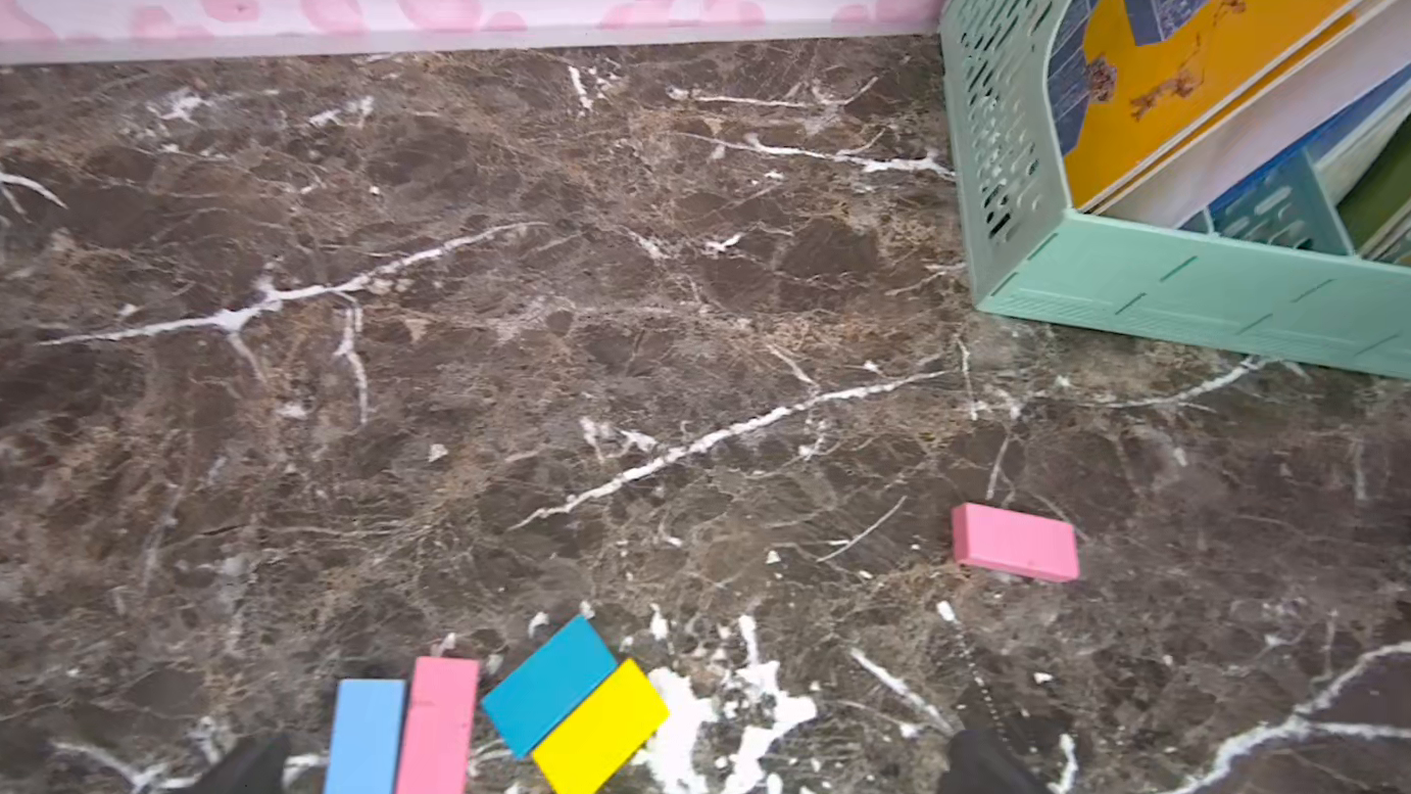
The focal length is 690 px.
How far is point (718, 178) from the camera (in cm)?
47.4
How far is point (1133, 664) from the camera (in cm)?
36.6
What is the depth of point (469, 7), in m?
0.52
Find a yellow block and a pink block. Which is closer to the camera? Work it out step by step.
Yellow block: pixel (590, 746), depth ~ 31.4 cm
Pink block: pixel (1006, 542), depth ~ 37.2 cm
Compare the depths: 31.4 < 37.2
Answer: yellow block
